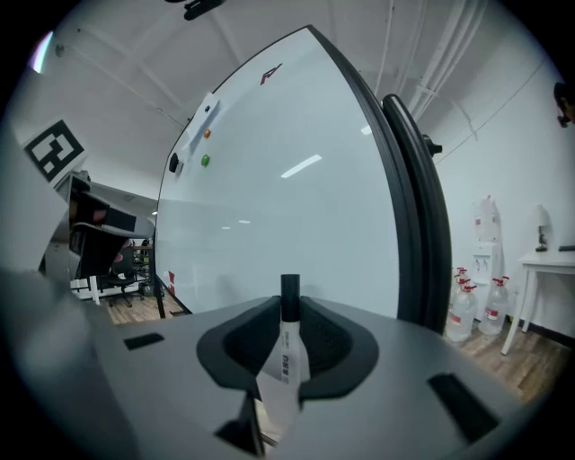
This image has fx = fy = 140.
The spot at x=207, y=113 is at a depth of 12 inches.
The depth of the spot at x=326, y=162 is 5 inches.
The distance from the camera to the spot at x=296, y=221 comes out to 6 inches.
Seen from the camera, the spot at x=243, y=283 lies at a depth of 7 inches.
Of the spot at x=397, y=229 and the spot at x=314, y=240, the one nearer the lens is the spot at x=397, y=229.
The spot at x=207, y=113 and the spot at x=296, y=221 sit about 19 inches from each other.
